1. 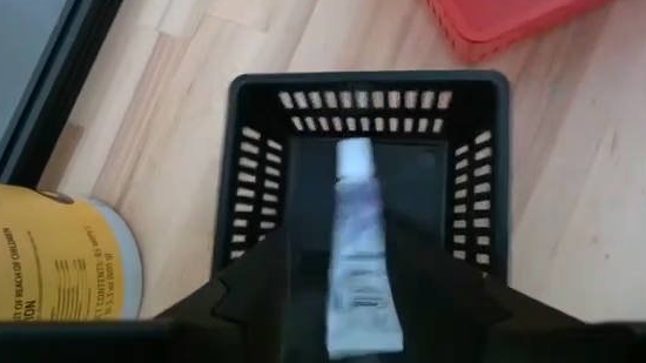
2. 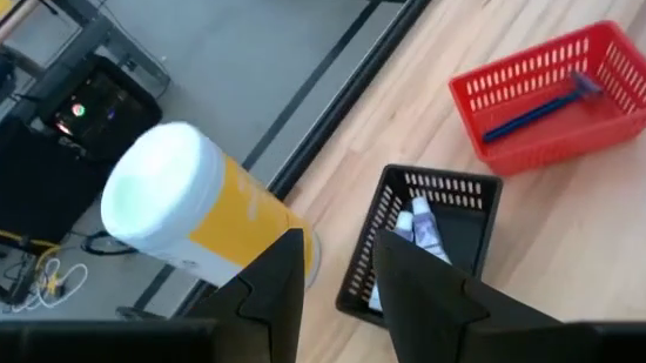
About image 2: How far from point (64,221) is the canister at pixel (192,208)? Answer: 2285 mm.
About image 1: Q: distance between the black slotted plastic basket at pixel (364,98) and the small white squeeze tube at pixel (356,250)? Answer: 71 mm.
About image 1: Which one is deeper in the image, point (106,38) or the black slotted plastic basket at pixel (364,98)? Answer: Point (106,38).
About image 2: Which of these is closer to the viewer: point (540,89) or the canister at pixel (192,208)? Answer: The canister at pixel (192,208).
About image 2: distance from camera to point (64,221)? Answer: 2083 mm.
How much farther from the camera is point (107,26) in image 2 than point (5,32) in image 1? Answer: 1896 mm.
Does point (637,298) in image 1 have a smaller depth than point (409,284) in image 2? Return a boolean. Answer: False
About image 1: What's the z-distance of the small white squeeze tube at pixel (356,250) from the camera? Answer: 180 mm.
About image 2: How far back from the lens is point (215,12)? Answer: 2699 mm.
